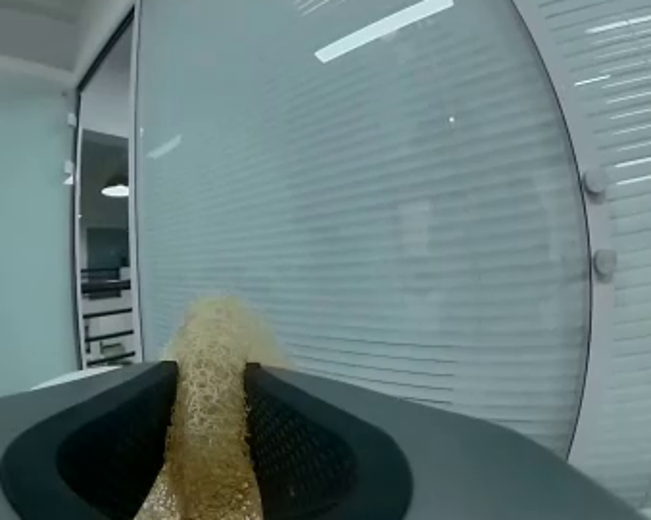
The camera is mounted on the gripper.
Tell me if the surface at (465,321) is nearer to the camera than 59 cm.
Yes
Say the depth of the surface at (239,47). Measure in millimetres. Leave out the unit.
583
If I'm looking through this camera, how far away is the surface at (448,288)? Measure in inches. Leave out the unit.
18.0
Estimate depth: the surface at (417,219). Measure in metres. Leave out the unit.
0.467
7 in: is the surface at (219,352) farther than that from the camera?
No
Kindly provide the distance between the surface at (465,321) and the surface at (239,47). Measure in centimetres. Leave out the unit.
74.7
